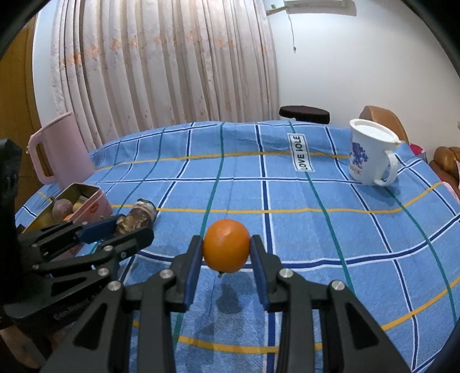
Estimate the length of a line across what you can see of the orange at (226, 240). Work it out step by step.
Actual size ≈ 3.7 cm
Edge pixels: (224, 272), (228, 218)
Apparent size = √((228 - 224)² + (272 - 218)²) = 54 px
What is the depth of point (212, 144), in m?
0.363
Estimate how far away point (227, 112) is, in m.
1.624
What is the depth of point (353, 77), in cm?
137.7
